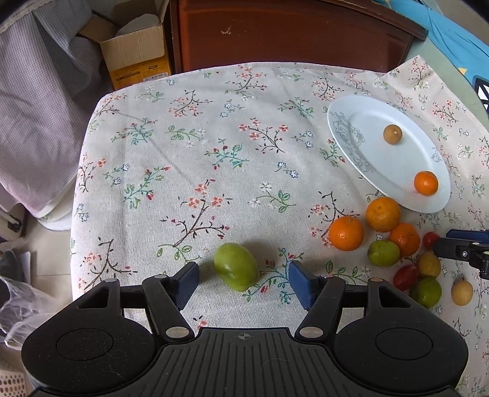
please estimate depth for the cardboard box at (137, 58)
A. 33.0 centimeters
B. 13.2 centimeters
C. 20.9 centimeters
A. 33.0 centimeters
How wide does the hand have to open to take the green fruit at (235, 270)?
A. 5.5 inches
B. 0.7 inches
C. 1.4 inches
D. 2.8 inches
C. 1.4 inches
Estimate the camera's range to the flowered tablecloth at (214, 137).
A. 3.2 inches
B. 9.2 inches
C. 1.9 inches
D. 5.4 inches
B. 9.2 inches
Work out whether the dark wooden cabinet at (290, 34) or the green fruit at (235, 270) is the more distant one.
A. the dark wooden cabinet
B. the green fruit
A. the dark wooden cabinet
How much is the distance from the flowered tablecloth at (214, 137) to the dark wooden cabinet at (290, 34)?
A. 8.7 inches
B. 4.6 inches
A. 8.7 inches
